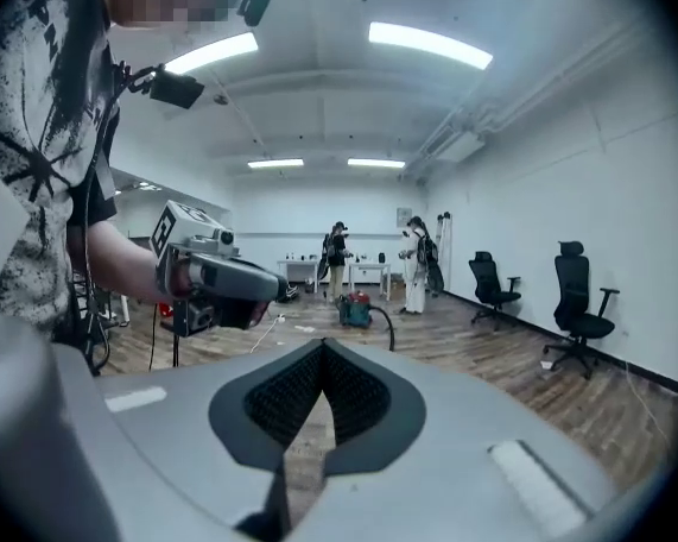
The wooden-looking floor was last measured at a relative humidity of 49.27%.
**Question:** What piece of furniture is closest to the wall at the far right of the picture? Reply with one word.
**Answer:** Chair

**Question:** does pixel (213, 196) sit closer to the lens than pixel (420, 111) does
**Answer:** No.

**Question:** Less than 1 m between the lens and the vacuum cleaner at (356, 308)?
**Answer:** No.

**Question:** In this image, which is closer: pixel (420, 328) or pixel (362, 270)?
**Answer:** When pixel (420, 328) and pixel (362, 270) are compared by distance to the camera, the closer is pixel (420, 328).

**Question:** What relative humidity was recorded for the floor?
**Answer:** 49.27%

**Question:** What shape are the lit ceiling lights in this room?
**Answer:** Long rectangles

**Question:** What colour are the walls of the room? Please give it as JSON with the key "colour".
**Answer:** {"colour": "white"}

